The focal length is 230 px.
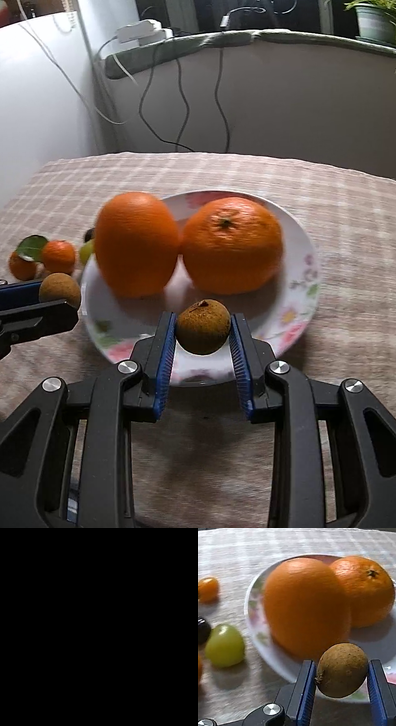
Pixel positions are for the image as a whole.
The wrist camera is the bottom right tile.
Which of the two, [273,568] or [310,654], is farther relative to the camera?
[273,568]

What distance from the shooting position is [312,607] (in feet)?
0.482

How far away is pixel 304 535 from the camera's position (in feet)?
1.135

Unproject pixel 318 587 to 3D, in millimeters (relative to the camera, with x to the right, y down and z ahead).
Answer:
(14, -26, 147)

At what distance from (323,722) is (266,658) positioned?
2.57 inches

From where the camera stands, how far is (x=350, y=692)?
0.376 feet

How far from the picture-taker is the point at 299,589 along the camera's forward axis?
14.6cm

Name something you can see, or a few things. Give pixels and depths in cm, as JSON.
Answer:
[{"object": "round brown fruit", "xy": [342, 670], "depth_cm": 10.8}, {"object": "large orange", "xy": [306, 609], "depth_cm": 14.7}, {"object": "green fruit", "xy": [225, 645], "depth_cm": 16.9}]

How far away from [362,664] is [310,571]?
7.2 cm

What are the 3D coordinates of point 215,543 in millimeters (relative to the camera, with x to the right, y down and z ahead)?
(-122, -114, 295)

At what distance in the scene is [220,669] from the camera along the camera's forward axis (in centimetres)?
18.0

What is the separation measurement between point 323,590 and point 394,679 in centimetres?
8.9

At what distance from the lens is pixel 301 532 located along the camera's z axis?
1.156ft

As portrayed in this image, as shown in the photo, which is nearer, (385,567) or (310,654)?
(310,654)

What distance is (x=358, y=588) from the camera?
0.184 meters

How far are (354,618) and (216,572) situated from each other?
17.2cm

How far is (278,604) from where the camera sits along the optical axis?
152 mm

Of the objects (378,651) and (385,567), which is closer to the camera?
(378,651)
